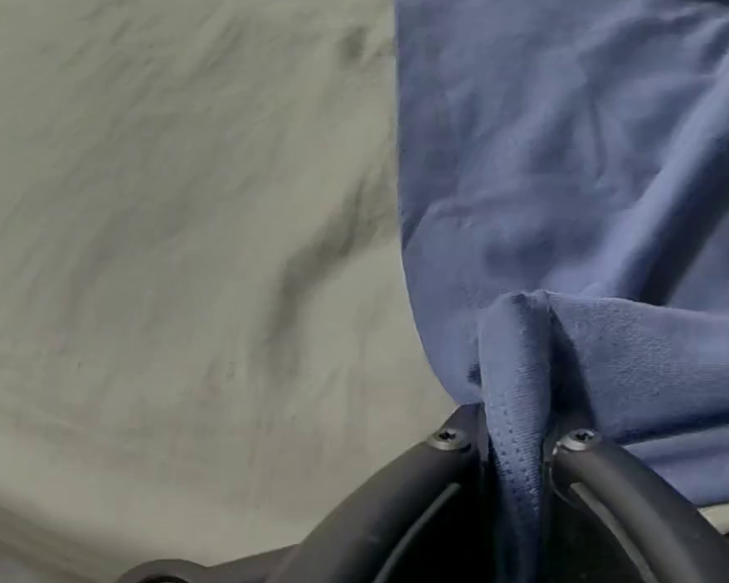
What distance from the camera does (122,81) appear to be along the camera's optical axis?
23.9cm

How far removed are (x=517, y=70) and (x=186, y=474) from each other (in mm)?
214

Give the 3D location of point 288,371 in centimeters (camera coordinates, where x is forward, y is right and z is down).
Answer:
(13.6, -2.2, 2.3)

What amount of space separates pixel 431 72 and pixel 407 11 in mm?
74

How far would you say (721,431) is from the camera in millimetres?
99

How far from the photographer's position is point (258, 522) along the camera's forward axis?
116mm

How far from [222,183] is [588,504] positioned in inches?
6.46

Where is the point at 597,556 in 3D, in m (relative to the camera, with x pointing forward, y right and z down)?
(0.064, 0.034, 0.046)

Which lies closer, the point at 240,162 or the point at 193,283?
the point at 193,283

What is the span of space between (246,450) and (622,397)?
99mm

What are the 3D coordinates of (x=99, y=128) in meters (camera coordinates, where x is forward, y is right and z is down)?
(0.216, -0.142, -0.073)

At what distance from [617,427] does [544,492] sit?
0.04 meters

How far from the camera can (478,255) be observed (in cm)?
14.6

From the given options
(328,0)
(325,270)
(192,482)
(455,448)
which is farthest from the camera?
(328,0)

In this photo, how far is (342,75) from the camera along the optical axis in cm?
21.2

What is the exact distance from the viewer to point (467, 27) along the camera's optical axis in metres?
0.23

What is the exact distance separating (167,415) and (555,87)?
20.5cm

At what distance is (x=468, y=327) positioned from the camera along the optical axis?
13.3cm

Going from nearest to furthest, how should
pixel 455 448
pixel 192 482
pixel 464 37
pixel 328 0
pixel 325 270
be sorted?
1. pixel 455 448
2. pixel 192 482
3. pixel 325 270
4. pixel 464 37
5. pixel 328 0

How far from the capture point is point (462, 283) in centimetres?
14.2

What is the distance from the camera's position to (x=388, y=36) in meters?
0.23

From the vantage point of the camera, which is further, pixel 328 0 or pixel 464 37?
pixel 328 0
